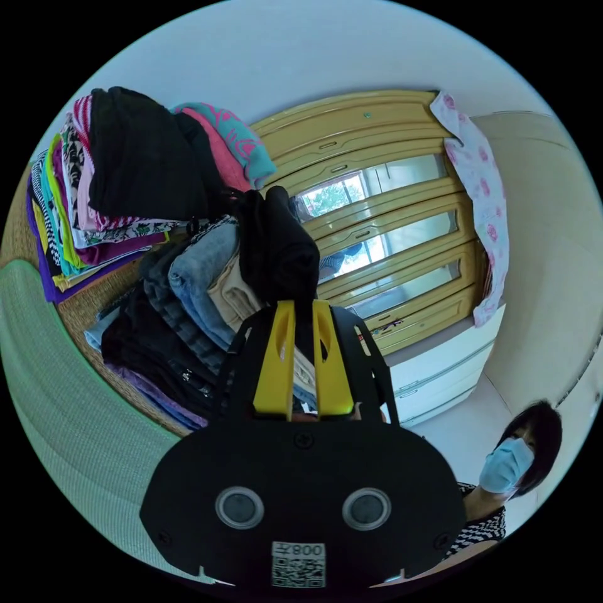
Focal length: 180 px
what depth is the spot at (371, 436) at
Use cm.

4.6 cm.

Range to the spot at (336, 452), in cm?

4.3 cm.

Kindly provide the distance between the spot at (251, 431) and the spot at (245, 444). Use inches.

0.2 in.

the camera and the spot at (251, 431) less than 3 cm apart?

No.

